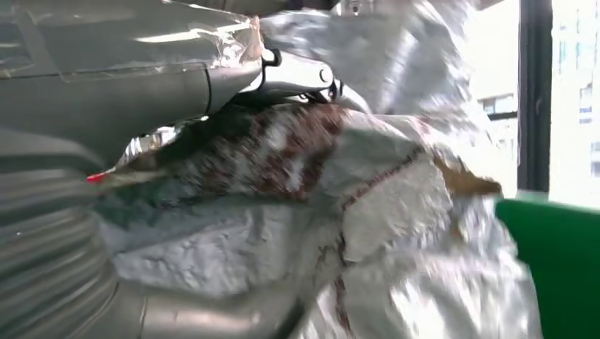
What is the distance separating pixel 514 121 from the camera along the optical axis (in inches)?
99.19

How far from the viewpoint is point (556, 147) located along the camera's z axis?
2.36m

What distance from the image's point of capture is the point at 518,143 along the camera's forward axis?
255.8 cm

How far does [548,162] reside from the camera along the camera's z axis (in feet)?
7.95

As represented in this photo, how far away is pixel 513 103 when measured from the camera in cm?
246.6
